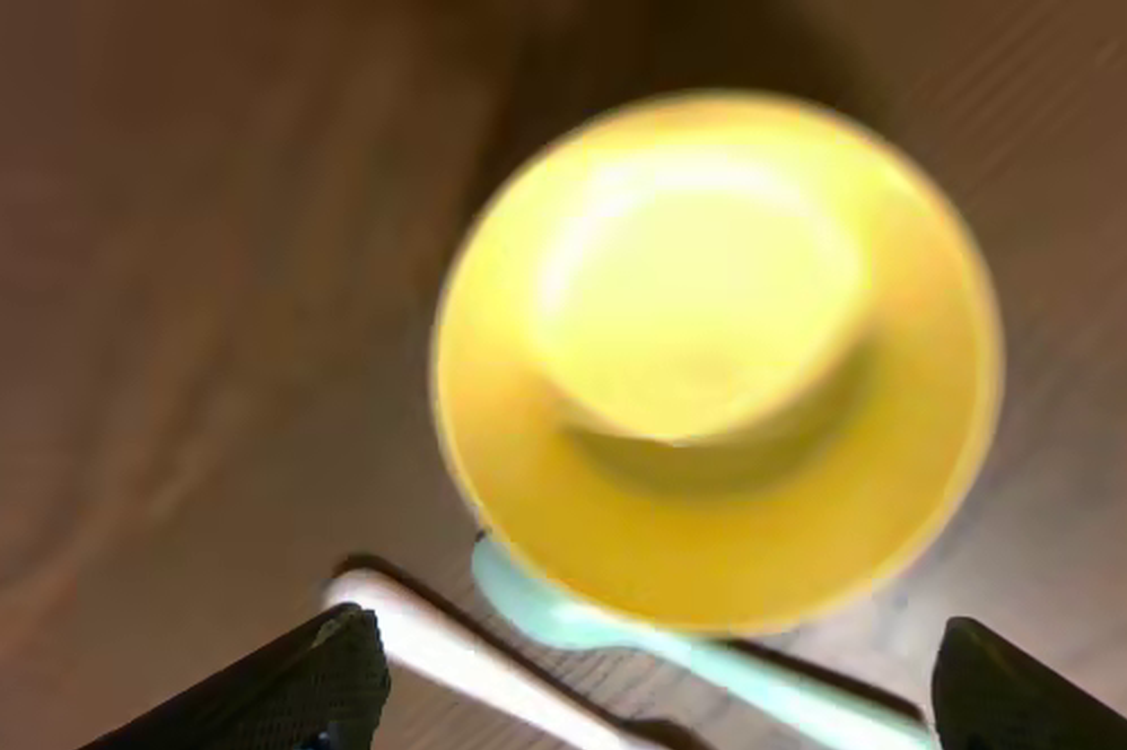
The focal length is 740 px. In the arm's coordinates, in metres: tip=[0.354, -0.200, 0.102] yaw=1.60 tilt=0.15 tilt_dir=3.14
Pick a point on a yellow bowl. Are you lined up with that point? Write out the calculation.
Yellow bowl: at (712, 339)
Where the gripper would land: (648, 422)
Error right in the picture ~ 0.017 m
Error up in the picture ~ 0.023 m
Picture right, in the arm's axes = (cos(yaw), sin(yaw)) = (cos(1.60), sin(1.60)) = (-0.029, 1.000)
Picture up, in the arm's axes = (-sin(yaw), cos(yaw)) = (-1.000, -0.029)
Move = error right * picture right + error up * picture up = 0.017 * (-0.029, 1.000) + 0.023 * (-1.000, -0.029) = (-0.023, 0.016) m
Target = tip + move = (0.354, -0.200) + (-0.023, 0.016) = (0.331, -0.184) m
Length of the move = sqrt((-0.023)**2 + 0.016**2) = 0.028 m
Lined up (within 0.02 m)? 0.028 >= 0.02, so no
